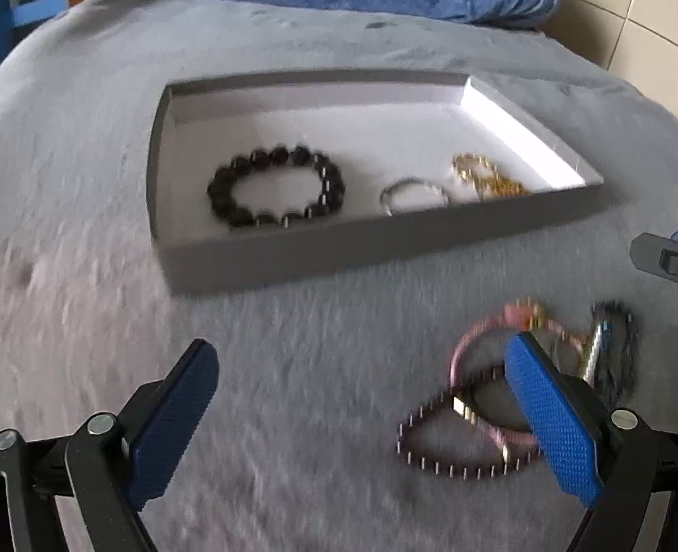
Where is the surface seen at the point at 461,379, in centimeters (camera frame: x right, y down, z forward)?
(5.2, 4.5, 15.7)

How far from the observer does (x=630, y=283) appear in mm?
210

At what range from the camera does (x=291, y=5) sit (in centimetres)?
77.7

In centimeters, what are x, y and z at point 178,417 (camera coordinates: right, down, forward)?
(-4.0, 3.5, 8.6)

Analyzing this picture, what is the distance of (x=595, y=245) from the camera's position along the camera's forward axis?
23.4 cm

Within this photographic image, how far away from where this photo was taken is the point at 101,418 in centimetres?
7.2

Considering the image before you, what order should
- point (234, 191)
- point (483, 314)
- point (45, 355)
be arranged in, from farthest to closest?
point (234, 191), point (483, 314), point (45, 355)

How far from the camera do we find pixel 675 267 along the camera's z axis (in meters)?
0.130

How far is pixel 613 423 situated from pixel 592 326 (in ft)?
0.467

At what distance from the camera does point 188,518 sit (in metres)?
0.109

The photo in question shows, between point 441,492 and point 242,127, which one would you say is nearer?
point 441,492

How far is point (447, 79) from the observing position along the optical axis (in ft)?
1.103

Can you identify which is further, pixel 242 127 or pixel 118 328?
pixel 242 127

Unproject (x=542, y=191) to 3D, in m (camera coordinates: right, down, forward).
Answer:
(0.120, -0.048, 0.204)

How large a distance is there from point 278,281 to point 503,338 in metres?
0.112

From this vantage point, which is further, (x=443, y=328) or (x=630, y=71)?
(x=630, y=71)

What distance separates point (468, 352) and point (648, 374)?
114 millimetres

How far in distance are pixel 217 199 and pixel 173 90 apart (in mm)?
131

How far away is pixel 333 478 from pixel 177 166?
8.43 inches

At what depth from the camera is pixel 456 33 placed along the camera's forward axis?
2.245ft

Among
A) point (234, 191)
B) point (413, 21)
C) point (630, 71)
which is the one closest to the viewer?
point (234, 191)

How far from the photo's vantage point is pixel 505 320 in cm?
17.9

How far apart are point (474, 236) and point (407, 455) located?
0.130 meters
